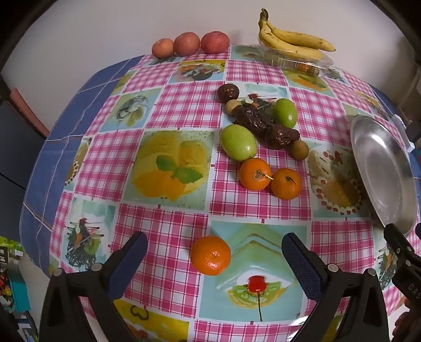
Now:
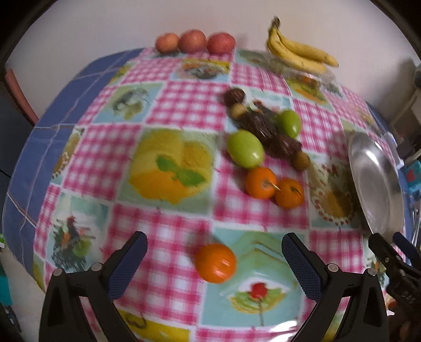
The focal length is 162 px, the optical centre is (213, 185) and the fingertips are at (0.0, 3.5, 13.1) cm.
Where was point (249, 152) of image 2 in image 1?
[241, 145]
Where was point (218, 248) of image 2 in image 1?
[213, 240]
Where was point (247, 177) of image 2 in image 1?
[240, 169]
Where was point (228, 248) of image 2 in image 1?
[223, 241]
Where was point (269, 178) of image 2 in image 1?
[262, 168]
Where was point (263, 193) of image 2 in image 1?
[256, 184]
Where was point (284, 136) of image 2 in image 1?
[279, 126]
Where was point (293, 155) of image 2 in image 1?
[290, 145]
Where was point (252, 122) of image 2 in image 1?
[245, 116]
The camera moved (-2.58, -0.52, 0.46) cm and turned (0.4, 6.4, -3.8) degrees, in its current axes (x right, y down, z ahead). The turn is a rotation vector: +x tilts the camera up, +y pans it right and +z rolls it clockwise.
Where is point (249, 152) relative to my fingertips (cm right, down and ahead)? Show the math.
Match in image 1: (241, 145)
Lens distortion: small
With the camera's turn undone = (241, 145) rotated by (-0.4, -6.4, 3.8) degrees = (225, 148)
Shift in x = 225 - 249 = -24 px
Pixels from centre = 225 - 213 = 12 px
Depth = (focal length · move right - pixels from centre · move ahead) / shift = (162 · (-2.58) - 12 · 0.46) / (-24) = (-417.96 - 5.52) / (-24) = -423.48 / (-24) = 17.6 cm
Right of the camera ≈ 4.1 cm
Down from the camera ≈ -3.7 cm
From the fingertips = (right, down, depth) - fingertips = (4.1, -3.7, 17.6) - (0.0, 3.5, 13.1) = (4.1, -7.2, 4.5) cm
Between the fingers? no
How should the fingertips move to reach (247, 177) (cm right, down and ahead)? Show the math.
Match in image 1: (240, 169)
Lens distortion: small
With the camera's turn undone = (240, 169) rotated by (-0.4, -6.4, 3.8) degrees = (223, 172)
Shift in x = 223 - 247 = -24 px
Pixels from centre = 223 - 213 = 10 px
Depth = (focal length · move right - pixels from centre · move ahead) / shift = (162 · (-2.58) - 10 · 0.46) / (-24) = (-417.96 - 4.6) / (-24) = -422.56 / (-24) = 17.6 cm
Right of the camera ≈ 3.9 cm
Down from the camera ≈ -0.9 cm
From the fingertips = (right, down, depth) - fingertips = (3.9, -0.9, 17.6) - (0.0, 3.5, 13.1) = (3.9, -4.4, 4.5) cm
Between the fingers? no
